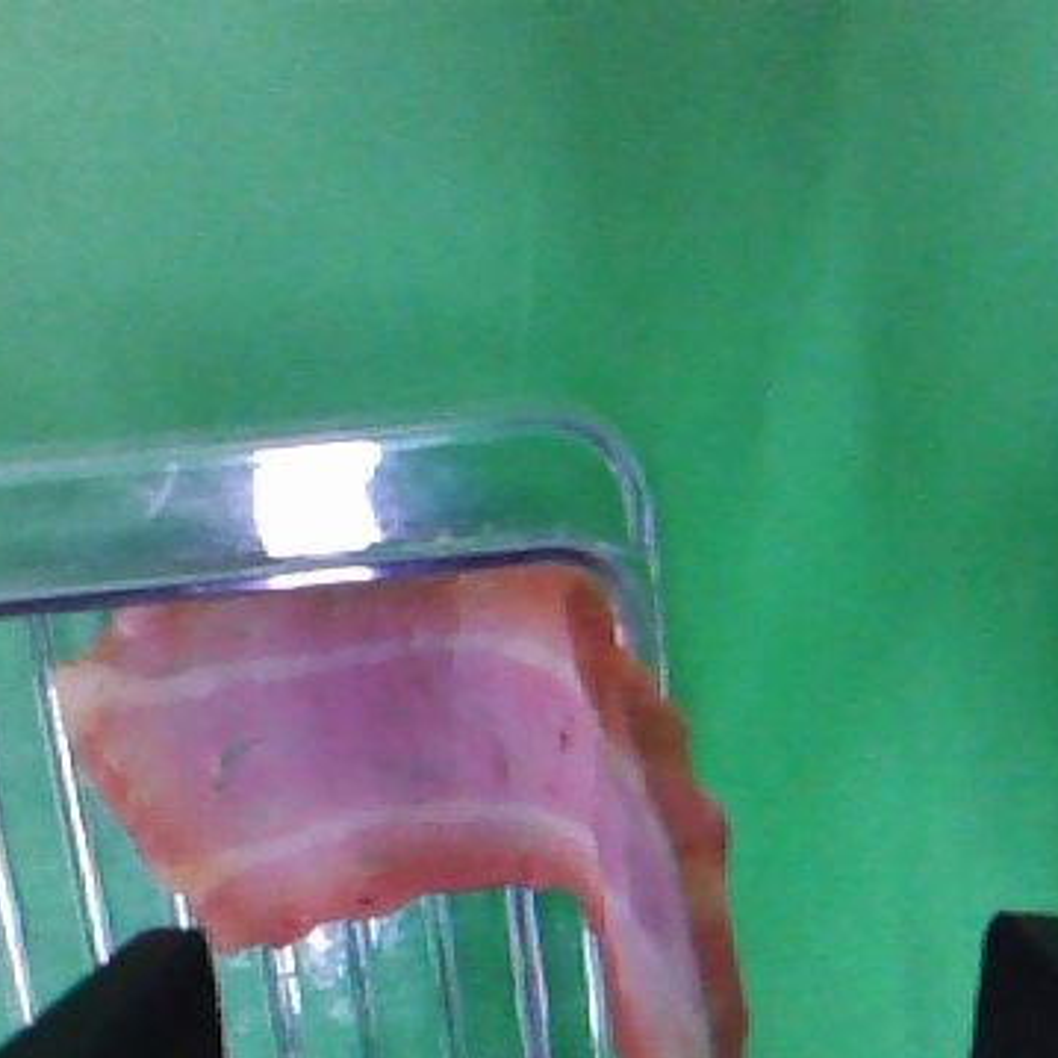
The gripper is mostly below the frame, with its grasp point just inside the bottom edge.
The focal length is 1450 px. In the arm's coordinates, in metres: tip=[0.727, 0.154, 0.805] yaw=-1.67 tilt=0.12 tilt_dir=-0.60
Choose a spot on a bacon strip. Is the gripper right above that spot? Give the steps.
Bacon strip: pixel (319, 752)
Spot straight below the gripper: (556, 776)
Offset right in the image ~ -0.029 m
Offset up in the image ~ 0.001 m
Image right, in the arm's axes = (cos(yaw), sin(yaw)) = (cos(-1.67), sin(-1.67)) = (-0.099, -0.995)
Image up, in the arm's axes = (-sin(yaw), cos(yaw)) = (0.995, -0.099)
Move = offset right * image right + offset up * image up = -0.029 * (-0.099, -0.995) + 0.001 * (0.995, -0.099) = (0.004, 0.029) m
Target = tip + move = (0.727, 0.154) + (0.004, 0.029) = (0.731, 0.183) m
Length of the move = sqrt(0.004**2 + 0.029**2) = 0.029 m
Lined up (within 0.02 m)? 0.029 >= 0.02, so no
